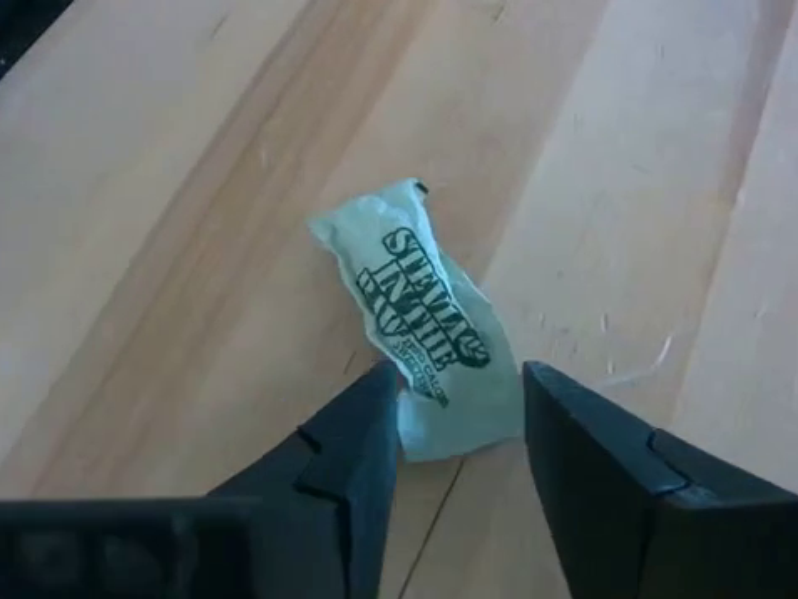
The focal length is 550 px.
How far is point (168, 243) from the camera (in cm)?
12.4
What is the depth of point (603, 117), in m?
0.135
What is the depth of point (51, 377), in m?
0.114
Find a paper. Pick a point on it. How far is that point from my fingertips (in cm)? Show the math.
Where the fingertips would meet: at (474, 392), depth: about 10.9 cm
Paper: at (432, 325), depth: about 10.6 cm
Ahead = object depth - fingertip depth = 10.6 - 10.9 = -0.3 cm
Right of the fingertips: about -0.8 cm
Down from the fingertips: about -1.3 cm
Straight-line distance = sqrt(ahead^2 + right^2 + down^2) = sqrt((-0.3)^2 + (-0.8)^2 + (-1.3)^2) = 1.6 cm
